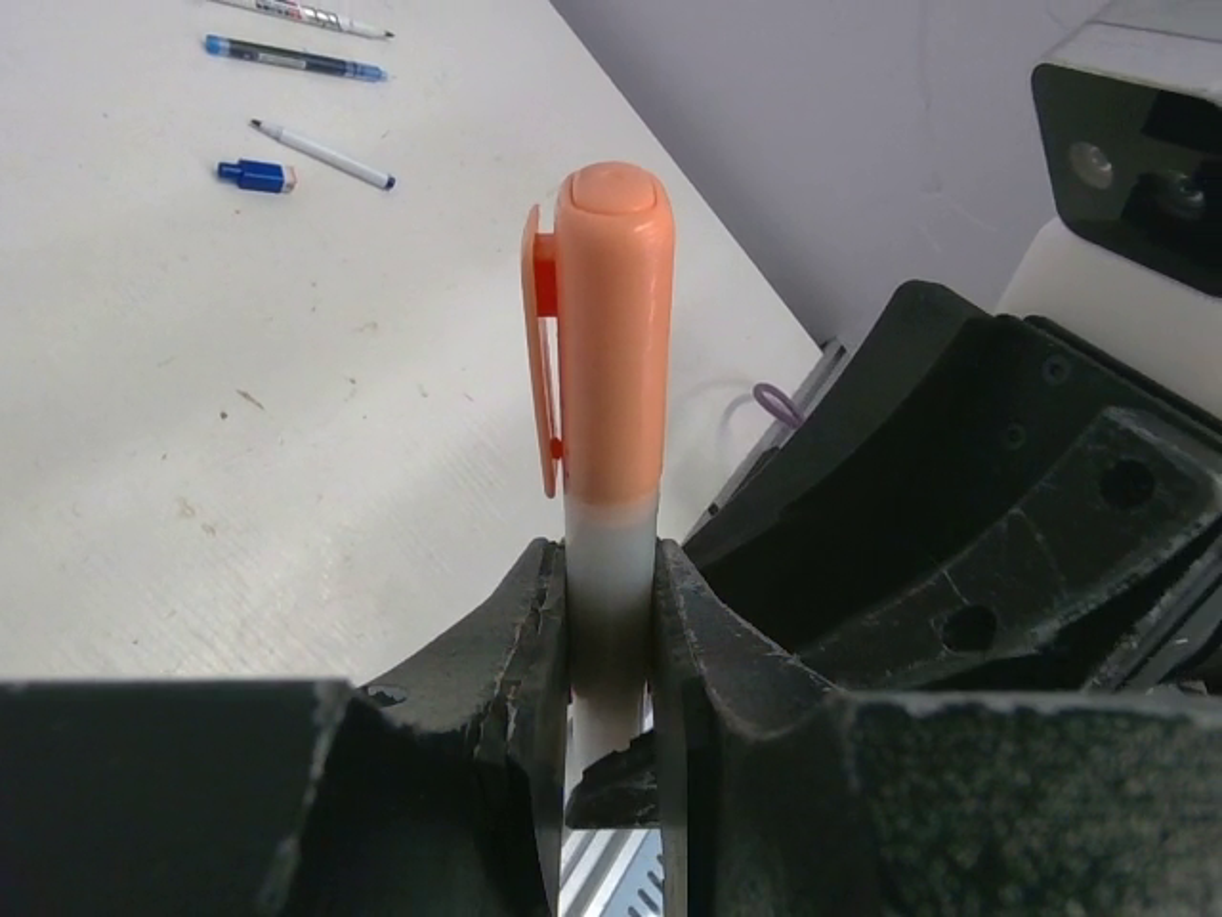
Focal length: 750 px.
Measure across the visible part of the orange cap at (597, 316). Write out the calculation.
Real size: about 4.4 cm
Edges: (597, 165), (597, 503)
Size in the image = 503 - 165 = 338 px
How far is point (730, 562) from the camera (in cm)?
15.9
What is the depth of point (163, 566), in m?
0.329
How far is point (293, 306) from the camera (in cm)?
41.5
